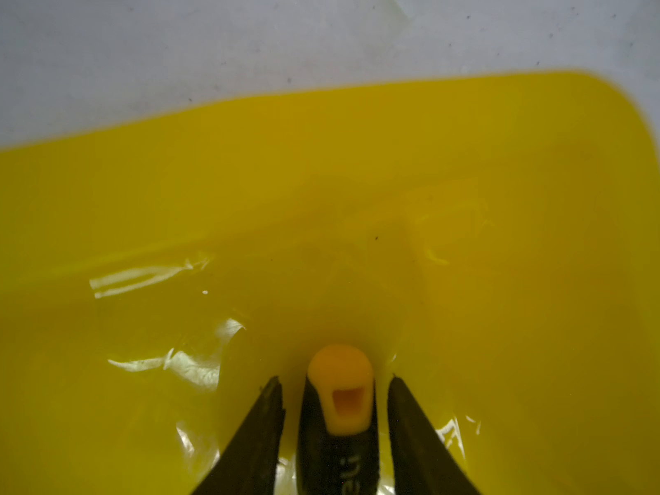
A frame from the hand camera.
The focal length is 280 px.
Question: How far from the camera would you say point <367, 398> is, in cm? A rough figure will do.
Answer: Roughly 8 cm

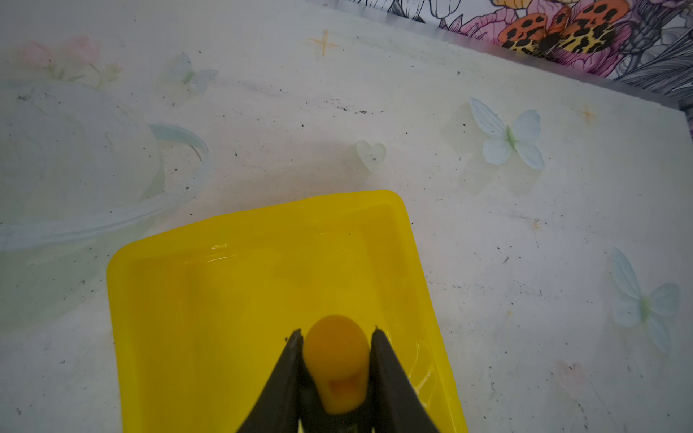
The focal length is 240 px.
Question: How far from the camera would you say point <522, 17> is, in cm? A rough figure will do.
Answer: Roughly 33 cm

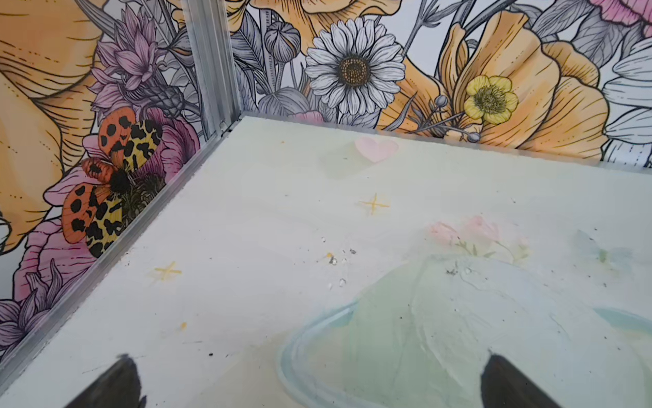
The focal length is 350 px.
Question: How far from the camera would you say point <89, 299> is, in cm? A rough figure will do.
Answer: Roughly 28 cm

